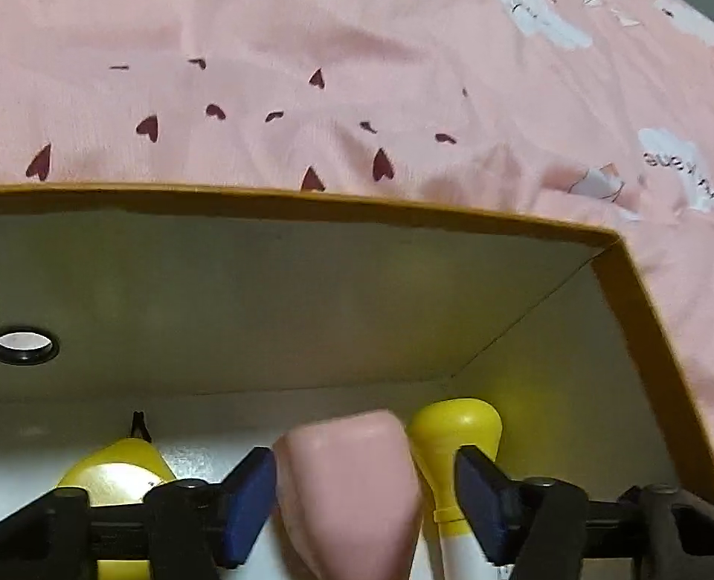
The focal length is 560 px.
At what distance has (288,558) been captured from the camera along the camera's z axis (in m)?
0.176

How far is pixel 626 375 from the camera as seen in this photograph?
0.164 meters

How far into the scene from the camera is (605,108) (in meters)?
0.451

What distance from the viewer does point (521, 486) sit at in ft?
0.349

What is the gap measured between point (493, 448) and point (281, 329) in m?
0.095

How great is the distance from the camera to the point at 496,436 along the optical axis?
20.3 centimetres

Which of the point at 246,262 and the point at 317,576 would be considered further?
the point at 317,576

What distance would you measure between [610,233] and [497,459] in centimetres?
10.4

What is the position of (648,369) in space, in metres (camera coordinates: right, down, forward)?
(0.091, 0.024, 0.156)

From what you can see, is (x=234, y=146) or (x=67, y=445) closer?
(x=67, y=445)

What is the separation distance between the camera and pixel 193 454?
0.183 meters

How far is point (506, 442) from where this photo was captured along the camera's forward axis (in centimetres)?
21.3

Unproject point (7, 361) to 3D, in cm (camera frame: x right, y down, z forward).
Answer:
(-10.4, 1.9, 14.0)

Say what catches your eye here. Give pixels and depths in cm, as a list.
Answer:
- pink bottle (355, 499): 16.1 cm
- open box (245, 205): 11.5 cm
- pink bedspread (365, 17): 33.7 cm

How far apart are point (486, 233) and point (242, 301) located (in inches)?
2.69

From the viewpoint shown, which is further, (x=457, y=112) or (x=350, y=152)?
(x=457, y=112)

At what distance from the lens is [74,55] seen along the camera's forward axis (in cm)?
22.5
